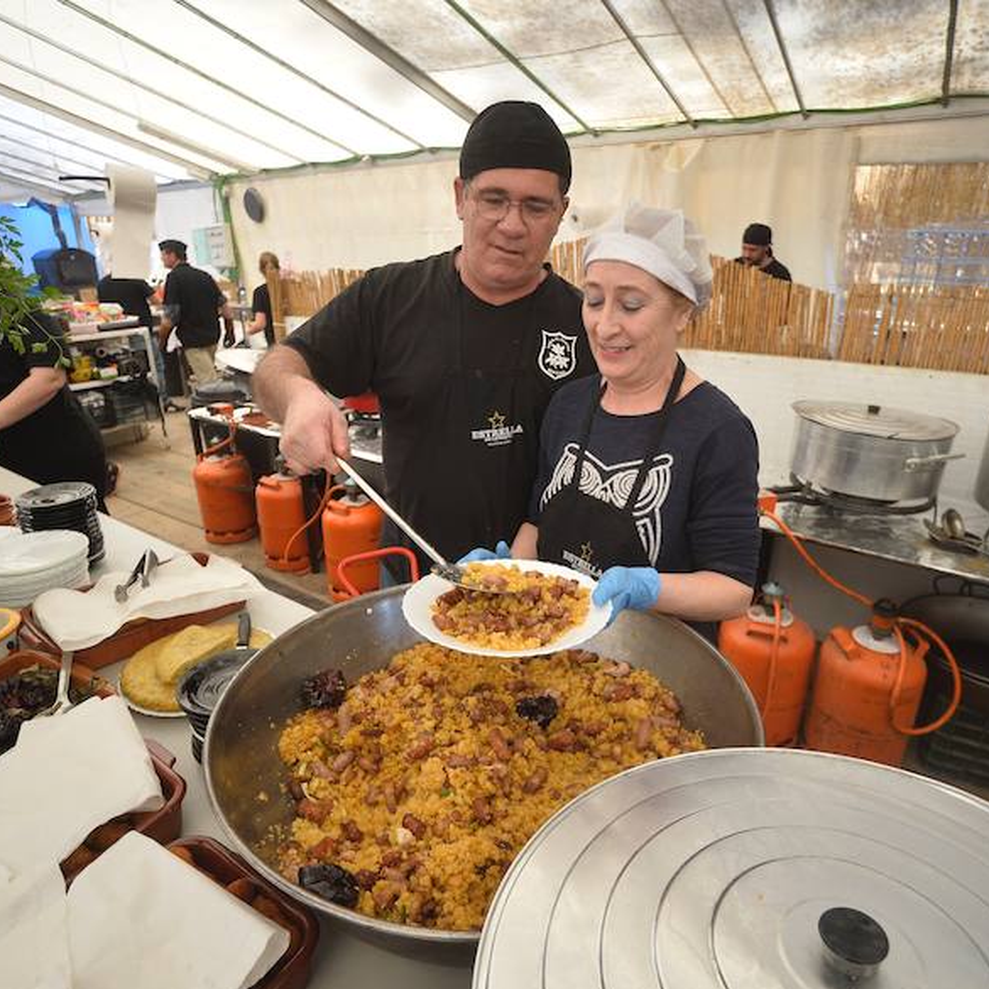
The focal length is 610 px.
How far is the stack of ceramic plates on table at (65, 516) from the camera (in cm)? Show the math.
Opposite edges: (16, 523), (100, 523)
Real span ≈ 28.2 cm
Span in the image = 100 − 16 = 84 px
Depth = focal length × real span / span in the image = 610 × 28.2 / 84 = 204.8 cm
